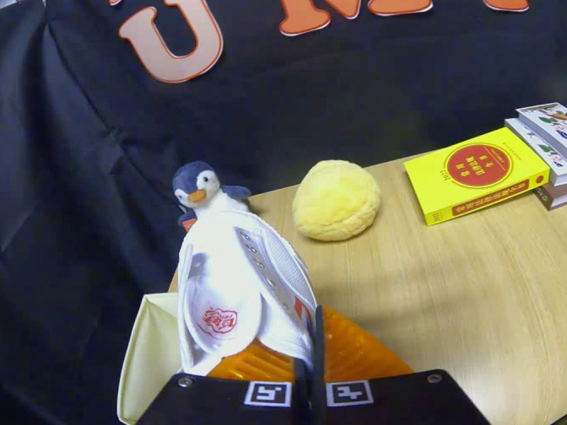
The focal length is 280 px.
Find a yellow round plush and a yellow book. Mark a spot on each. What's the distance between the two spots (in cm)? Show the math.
Yellow round plush: at (337, 200), depth ≈ 45.7 cm
Yellow book: at (476, 174), depth ≈ 44.2 cm
Offset in the image plane ≈ 26.4 cm
Depth offset = 45.7 − 44.2 = 1.5 cm
Distance = √(offset in the image plane² + depth offset²) = √(26.4² + 1.5²) = 26.4 cm
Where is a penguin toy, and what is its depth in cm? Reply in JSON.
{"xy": [203, 189], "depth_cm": 51.5}
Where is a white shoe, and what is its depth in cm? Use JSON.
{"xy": [245, 286], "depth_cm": 12.6}
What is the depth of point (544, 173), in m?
0.36
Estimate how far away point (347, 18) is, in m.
0.48
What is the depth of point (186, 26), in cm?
52.1
